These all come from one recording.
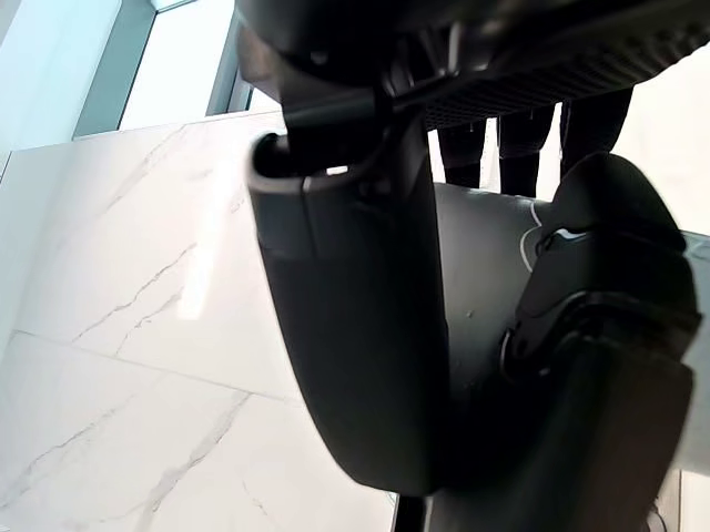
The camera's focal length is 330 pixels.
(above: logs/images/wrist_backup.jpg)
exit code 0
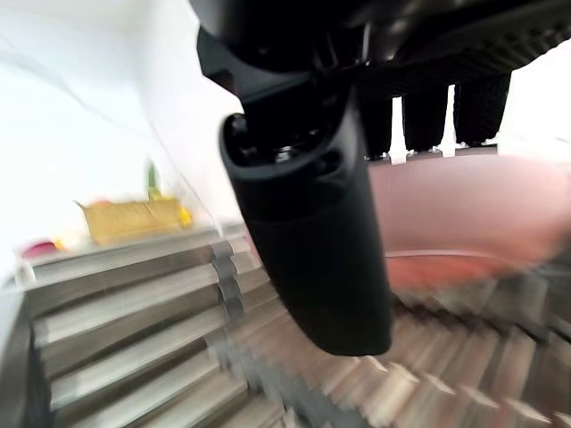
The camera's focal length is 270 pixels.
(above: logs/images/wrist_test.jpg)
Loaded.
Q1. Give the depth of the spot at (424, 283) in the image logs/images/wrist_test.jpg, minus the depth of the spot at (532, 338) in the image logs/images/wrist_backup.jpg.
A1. 3.1 cm

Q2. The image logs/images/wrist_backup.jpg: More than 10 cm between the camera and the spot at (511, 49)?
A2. No

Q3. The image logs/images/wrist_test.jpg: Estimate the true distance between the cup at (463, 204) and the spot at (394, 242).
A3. Roughly 2.4 cm

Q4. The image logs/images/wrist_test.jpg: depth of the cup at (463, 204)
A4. Roughly 8.2 cm

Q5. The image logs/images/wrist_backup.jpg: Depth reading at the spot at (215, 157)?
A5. Roughly 72.2 cm

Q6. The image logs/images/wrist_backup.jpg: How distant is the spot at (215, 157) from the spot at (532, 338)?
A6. Roughly 78.9 cm

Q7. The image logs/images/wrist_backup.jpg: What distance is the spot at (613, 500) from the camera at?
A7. Roughly 5.0 cm

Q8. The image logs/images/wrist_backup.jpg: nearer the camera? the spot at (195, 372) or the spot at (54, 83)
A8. The spot at (195, 372)

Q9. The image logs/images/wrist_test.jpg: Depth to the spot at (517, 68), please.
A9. Roughly 6.2 cm

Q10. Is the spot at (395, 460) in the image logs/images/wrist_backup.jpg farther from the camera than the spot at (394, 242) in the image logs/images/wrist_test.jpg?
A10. No

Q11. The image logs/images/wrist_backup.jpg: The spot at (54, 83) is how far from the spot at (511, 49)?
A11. Roughly 179.6 cm

